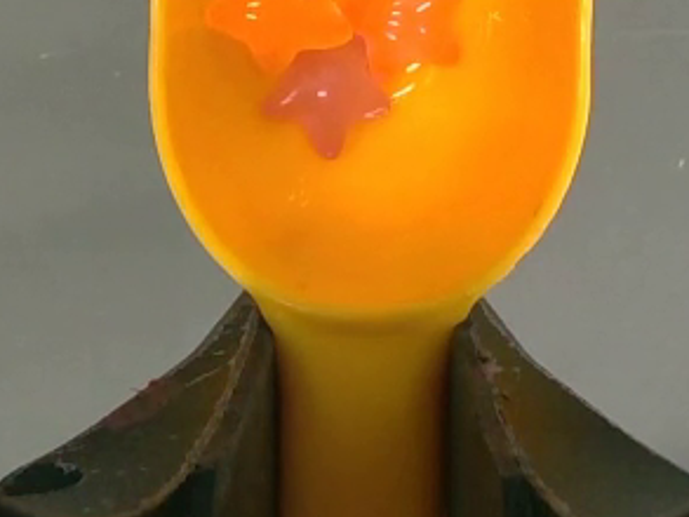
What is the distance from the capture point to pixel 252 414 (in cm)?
9.9

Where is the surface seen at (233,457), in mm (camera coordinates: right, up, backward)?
(-10, -18, -86)

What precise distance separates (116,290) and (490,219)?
0.949 ft

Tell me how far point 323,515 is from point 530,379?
3.4 cm

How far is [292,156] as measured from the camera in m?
0.111

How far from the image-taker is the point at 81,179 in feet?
1.115

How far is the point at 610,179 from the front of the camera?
1.489 ft

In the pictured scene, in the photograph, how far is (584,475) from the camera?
0.251ft

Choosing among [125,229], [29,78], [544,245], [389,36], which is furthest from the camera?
[544,245]

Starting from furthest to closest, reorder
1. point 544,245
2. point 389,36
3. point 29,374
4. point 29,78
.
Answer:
point 544,245 → point 29,374 → point 29,78 → point 389,36

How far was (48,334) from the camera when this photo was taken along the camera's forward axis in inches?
15.00

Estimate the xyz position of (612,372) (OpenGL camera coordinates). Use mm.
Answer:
(166, -70, -571)

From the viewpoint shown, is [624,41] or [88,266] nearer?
[88,266]

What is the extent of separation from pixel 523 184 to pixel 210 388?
0.044m

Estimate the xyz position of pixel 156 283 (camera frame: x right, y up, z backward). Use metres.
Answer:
(-0.077, -0.009, -0.386)

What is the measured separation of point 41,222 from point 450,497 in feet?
0.867

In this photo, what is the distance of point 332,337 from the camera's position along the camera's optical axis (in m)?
0.113

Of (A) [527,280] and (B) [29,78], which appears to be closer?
(B) [29,78]

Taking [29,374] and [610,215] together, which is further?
[610,215]

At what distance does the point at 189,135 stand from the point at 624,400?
0.537 m

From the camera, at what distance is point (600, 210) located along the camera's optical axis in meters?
0.467

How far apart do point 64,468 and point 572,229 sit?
0.415m

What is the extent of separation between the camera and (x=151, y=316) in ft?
1.300
